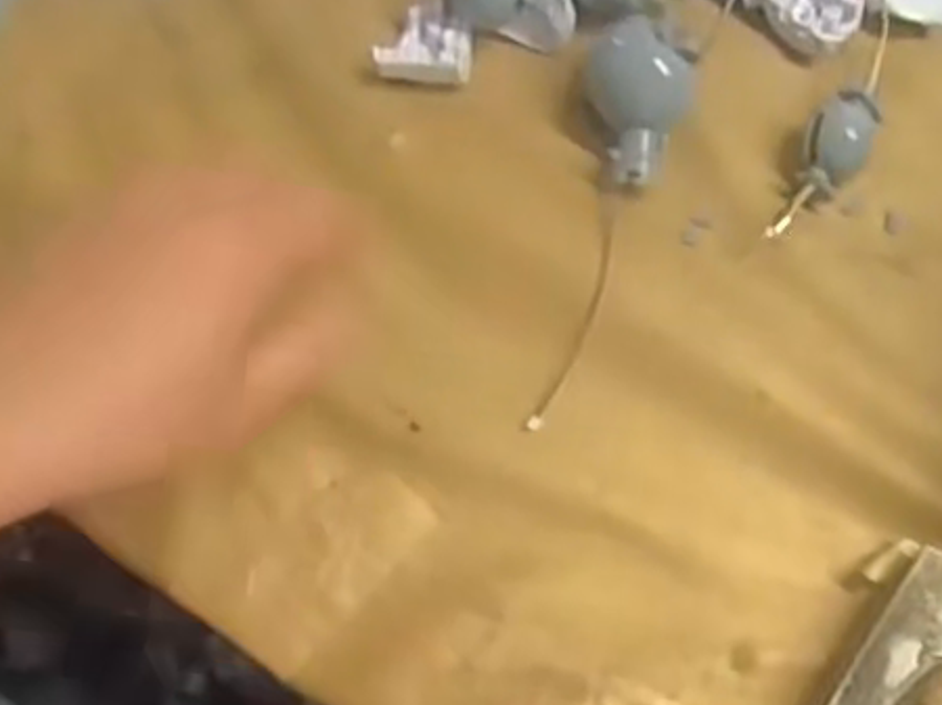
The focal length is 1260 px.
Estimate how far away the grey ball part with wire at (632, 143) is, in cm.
40.3
